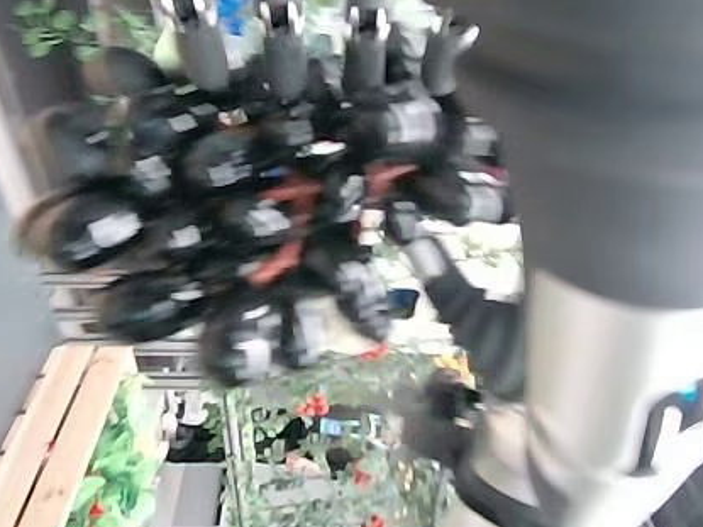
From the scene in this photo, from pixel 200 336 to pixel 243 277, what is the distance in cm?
2.3

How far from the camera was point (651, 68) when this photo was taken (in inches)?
2.08

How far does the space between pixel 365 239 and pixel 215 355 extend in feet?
0.197

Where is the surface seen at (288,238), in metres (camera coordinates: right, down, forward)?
(-0.019, -0.008, 0.164)

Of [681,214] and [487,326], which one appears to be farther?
[487,326]

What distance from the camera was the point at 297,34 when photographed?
0.142 meters

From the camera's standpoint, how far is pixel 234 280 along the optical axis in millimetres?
160

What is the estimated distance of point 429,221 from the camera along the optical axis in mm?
206

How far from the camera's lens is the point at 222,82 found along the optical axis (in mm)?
154

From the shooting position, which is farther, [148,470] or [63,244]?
[148,470]

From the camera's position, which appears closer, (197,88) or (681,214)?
(681,214)

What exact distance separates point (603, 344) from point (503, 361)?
3.49 inches

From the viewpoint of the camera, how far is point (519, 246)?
87 millimetres

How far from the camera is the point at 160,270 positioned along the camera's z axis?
0.158 metres

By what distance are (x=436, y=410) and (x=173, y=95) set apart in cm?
19.0

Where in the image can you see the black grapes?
(248, 216)

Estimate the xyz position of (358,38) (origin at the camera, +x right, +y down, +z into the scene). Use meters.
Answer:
(0.002, -0.061, 0.142)

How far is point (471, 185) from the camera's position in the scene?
0.655 feet
